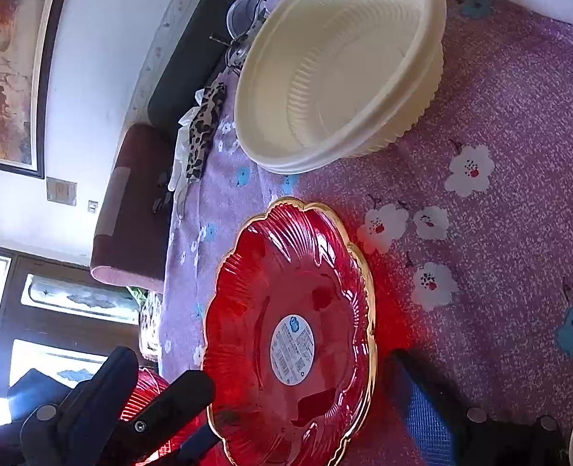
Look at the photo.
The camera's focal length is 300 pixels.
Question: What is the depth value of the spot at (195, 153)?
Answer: 44.6 cm.

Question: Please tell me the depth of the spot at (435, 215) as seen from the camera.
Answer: 11.7 cm.

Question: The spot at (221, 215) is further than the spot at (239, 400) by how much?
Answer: 14.0 cm.

